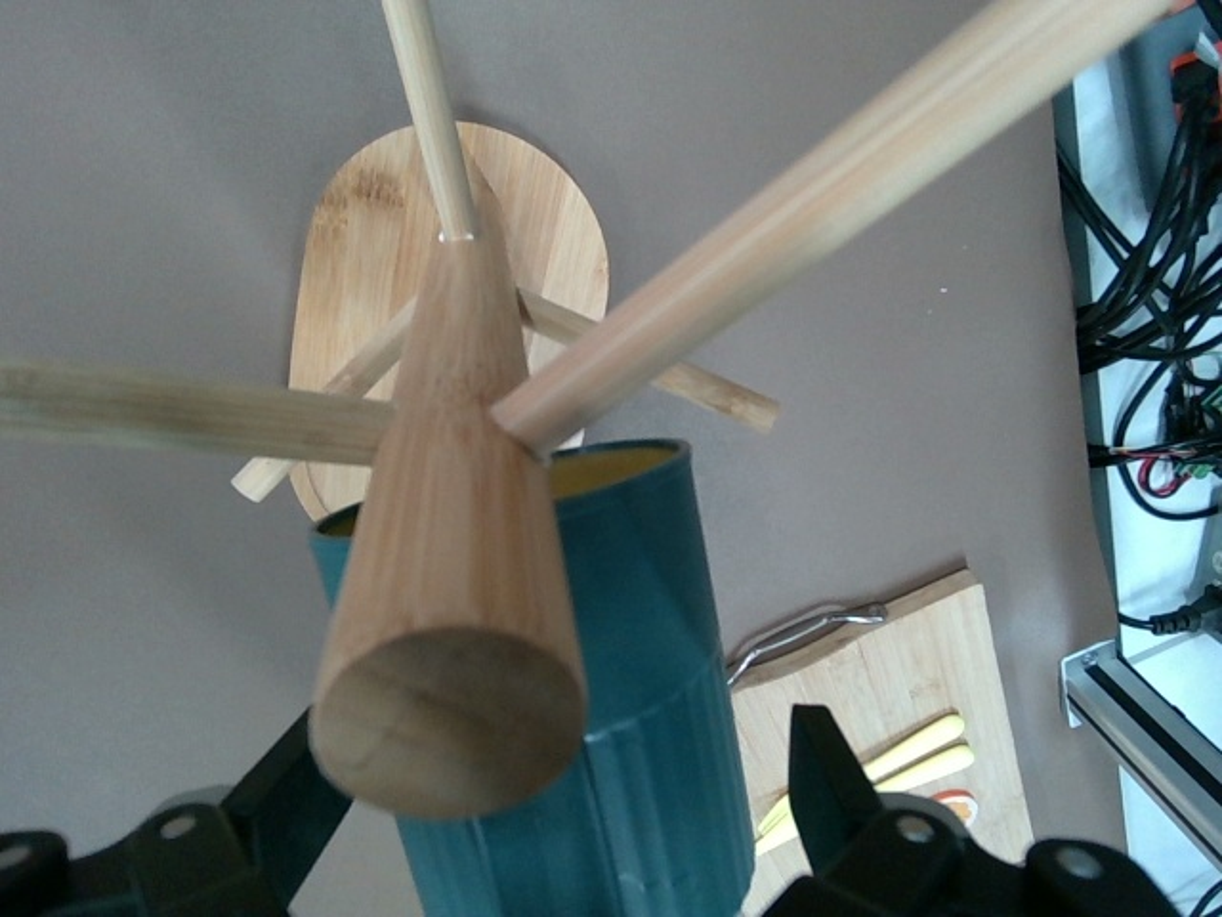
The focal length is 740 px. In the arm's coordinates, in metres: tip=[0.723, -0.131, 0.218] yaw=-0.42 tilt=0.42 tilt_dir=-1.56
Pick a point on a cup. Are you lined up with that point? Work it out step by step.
Cup: pixel (611, 631)
Going straight down, the gripper lands at: (509, 392)
Gap right in the image ≈ 0.005 m
Gap up in the image ≈ 0.055 m, after correcting for the viewing angle (in raw pixels, the point is below the landing spot)
Image right, in the arm's axes = (cos(yaw), sin(yaw)) = (cos(-0.42), sin(-0.42)) = (0.913, -0.408)
Image up, in the arm's axes = (-sin(yaw), cos(yaw)) = (0.408, 0.913)
Move = gap right × image right + gap up × image up = 0.005 × (0.913, -0.408) + 0.055 × (0.408, 0.913) = (0.027, 0.048) m
New position = tip + move = (0.723, -0.131) + (0.027, 0.048) = (0.750, -0.083) m
Length of the move = √(0.027² + 0.048²) = 0.055 m
Lined up (within 0.02 m)? 0.055 ≥ 0.02, so no
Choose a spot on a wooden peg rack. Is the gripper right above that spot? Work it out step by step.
Wooden peg rack: pixel (449, 631)
Going straight down, the gripper lands at: (509, 392)
Gap right in the image ≈ -0.015 m
Gap up in the image ≈ 0.091 m, after correcting for the viewing angle (in raw pixels, the point is below the landing spot)
Image right, in the arm's axes = (cos(yaw), sin(yaw)) = (cos(-0.42), sin(-0.42)) = (0.913, -0.408)
Image up, in the arm's axes = (-sin(yaw), cos(yaw)) = (0.408, 0.913)
Move = gap right × image right + gap up × image up = -0.015 × (0.913, -0.408) + 0.091 × (0.408, 0.913) = (0.023, 0.089) m
New position = tip + move = (0.723, -0.131) + (0.023, 0.089) = (0.746, -0.042) m
Length of the move = √(0.023² + 0.089²) = 0.092 m
Lined up (within 0.02 m)? 0.092 ≥ 0.02, so no
